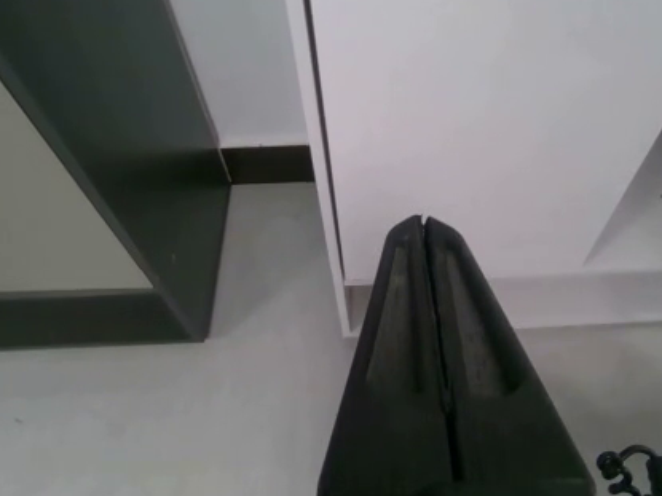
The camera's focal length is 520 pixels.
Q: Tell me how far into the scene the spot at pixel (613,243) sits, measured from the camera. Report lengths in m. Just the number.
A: 0.440
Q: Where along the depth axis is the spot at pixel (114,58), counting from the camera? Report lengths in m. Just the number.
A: 0.381
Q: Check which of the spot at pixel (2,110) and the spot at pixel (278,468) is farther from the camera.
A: spot at pixel (278,468)
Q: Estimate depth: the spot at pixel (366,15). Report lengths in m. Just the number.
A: 0.240
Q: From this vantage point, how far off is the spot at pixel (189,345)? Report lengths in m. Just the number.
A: 0.549
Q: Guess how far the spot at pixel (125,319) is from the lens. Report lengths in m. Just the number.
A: 0.547
